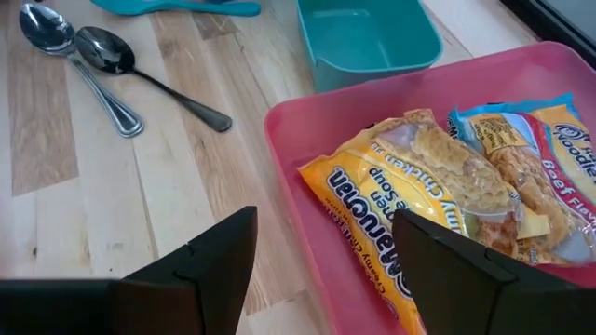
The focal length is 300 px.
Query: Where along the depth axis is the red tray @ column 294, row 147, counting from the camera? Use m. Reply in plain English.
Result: The red tray @ column 294, row 147 lies at roughly 0.237 meters from the camera.
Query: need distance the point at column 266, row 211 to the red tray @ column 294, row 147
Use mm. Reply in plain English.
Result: As the crow flies, the point at column 266, row 211 to the red tray @ column 294, row 147 is 54 millimeters.
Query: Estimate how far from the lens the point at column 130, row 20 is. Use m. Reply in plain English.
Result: From the viewpoint of this photo, the point at column 130, row 20 is 0.318 meters away.
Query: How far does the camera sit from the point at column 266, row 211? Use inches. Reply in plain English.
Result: Along the camera's viewing axis, the point at column 266, row 211 is 9.2 inches out.
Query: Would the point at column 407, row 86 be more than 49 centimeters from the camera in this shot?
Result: no
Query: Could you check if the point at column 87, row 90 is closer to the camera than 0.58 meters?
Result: yes
